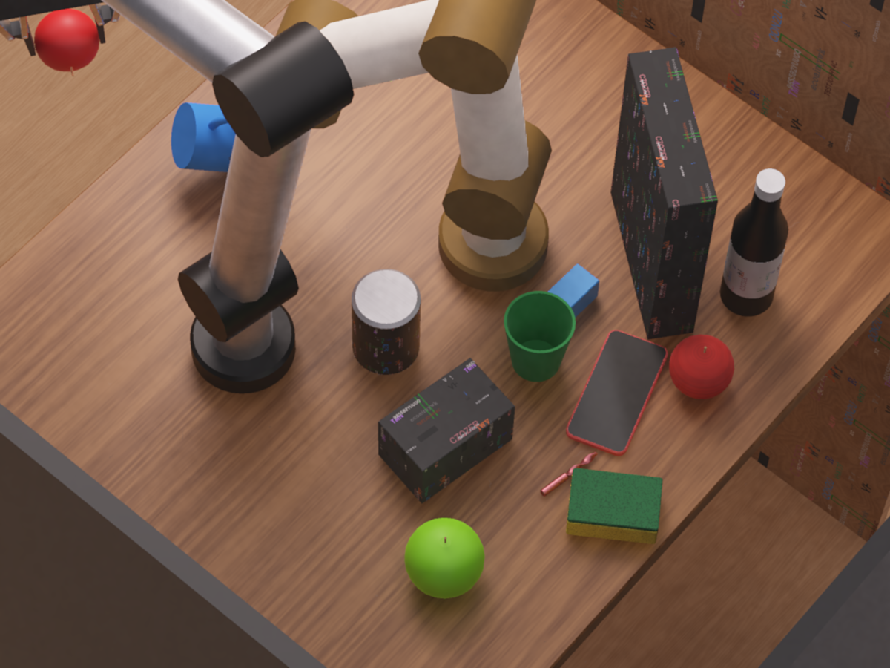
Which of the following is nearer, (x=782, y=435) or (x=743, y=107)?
(x=743, y=107)

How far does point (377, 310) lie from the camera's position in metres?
3.10

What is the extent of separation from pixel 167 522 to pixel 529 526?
385mm

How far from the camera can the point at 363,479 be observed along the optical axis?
3.12 m

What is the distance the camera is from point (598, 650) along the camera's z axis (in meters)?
4.01

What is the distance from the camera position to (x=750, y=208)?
3083 mm

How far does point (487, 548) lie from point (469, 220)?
35.4 centimetres

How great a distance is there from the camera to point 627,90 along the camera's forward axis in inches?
122.27

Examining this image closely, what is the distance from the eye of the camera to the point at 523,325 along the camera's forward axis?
3.18m

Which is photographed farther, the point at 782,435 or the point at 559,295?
the point at 782,435

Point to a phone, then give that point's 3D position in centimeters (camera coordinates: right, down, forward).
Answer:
[616, 393], at (18.7, 6.4, 316.7)

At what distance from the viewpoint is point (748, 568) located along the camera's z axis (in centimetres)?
407.8

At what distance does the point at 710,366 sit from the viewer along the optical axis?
10.248 feet

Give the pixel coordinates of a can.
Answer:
(386, 321)

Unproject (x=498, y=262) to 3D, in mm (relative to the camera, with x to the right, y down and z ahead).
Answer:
(59, -79, 3215)

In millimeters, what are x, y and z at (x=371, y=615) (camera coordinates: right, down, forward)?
(-76, 294, 3039)

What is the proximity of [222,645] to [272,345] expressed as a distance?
73.9 cm

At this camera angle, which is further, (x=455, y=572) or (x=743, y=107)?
(x=743, y=107)

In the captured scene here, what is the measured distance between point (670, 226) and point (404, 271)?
1.216 ft
